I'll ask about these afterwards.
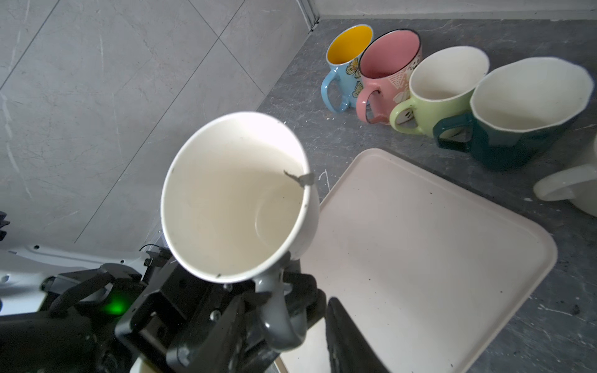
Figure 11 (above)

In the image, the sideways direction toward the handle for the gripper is right.
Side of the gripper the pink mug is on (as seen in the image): right
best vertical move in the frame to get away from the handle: down
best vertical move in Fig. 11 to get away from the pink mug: down
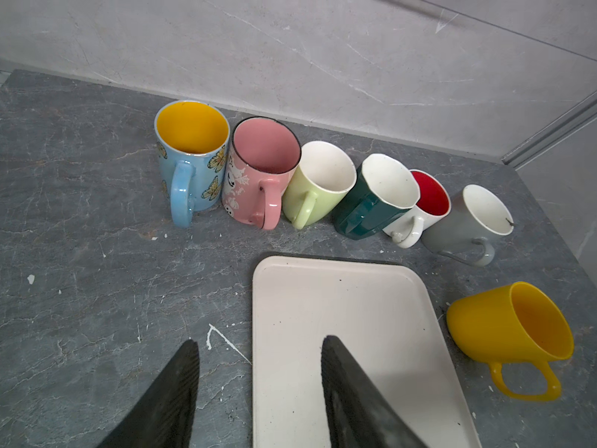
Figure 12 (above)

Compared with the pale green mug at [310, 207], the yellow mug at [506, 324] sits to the right in the photo.
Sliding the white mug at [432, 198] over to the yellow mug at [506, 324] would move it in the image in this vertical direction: down.
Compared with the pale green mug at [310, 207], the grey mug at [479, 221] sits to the right in the photo.
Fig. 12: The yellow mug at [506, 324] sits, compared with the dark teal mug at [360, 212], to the right in the photo.
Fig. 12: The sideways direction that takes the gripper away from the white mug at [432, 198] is left.
